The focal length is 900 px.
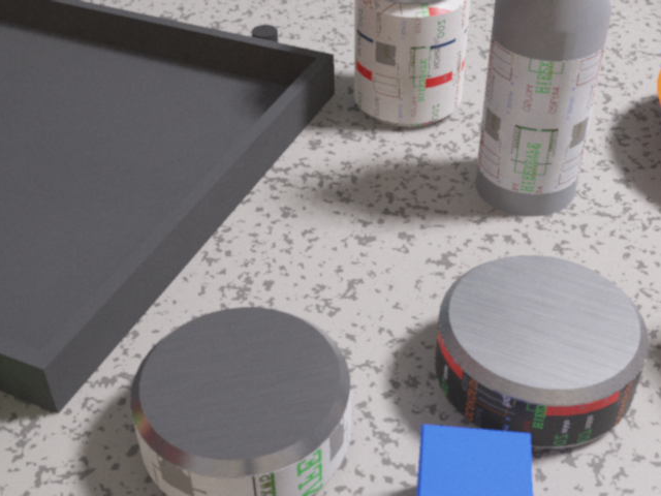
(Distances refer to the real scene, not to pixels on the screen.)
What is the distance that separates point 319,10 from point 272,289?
29.6cm

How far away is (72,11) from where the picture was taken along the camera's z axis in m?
0.612

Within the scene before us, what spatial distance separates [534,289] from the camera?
0.381 metres

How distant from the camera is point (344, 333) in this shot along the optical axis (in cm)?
41.2

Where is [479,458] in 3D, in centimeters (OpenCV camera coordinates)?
(5.2, 7.3, 31.3)

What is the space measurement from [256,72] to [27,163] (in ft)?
0.506

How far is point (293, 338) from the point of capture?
362 mm

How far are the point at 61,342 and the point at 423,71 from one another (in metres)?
0.254

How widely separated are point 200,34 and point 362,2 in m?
0.126

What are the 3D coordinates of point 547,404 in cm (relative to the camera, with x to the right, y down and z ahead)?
(8.2, 5.9, 34.0)

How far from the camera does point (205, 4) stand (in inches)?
26.31

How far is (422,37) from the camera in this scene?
0.495 m

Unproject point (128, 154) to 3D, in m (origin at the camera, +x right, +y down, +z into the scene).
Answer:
(-0.116, -0.054, 0.518)

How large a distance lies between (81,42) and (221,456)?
393 millimetres

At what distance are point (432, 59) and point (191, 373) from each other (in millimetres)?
246

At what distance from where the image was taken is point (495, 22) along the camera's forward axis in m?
0.427

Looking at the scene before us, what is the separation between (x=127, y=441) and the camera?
14.49 inches

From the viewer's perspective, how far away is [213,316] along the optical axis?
372 millimetres
